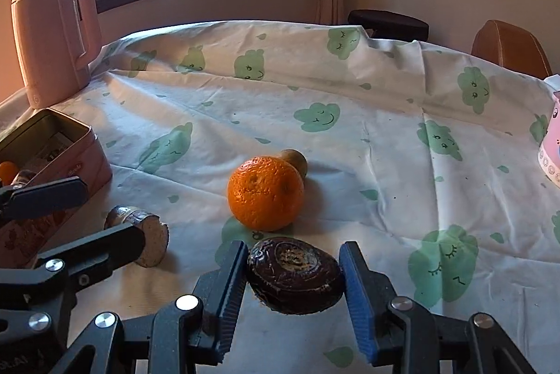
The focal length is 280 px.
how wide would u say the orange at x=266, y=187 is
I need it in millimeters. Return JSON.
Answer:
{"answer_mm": 46}
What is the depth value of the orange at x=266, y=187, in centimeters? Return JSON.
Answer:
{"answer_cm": 15.8}
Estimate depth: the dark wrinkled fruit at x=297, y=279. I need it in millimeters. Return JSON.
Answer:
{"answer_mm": 103}
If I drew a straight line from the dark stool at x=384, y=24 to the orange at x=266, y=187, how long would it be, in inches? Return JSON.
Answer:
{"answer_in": 75.8}
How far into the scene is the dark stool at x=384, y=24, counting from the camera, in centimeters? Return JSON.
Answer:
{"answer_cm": 165.6}
